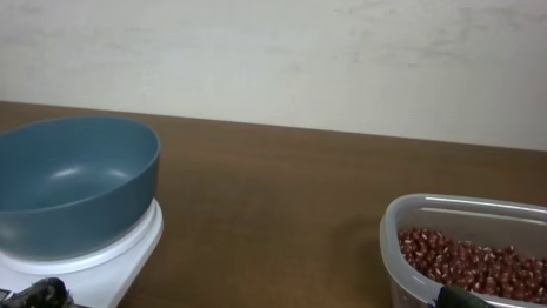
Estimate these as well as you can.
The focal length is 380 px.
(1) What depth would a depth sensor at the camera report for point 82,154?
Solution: From the viewpoint of this photo, point 82,154 is 392mm away.
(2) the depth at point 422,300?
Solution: From where the picture was taken, point 422,300 is about 236mm away.
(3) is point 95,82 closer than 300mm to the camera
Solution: no
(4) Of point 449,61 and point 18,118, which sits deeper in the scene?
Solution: Between point 449,61 and point 18,118, the one lying at greater depth is point 18,118.
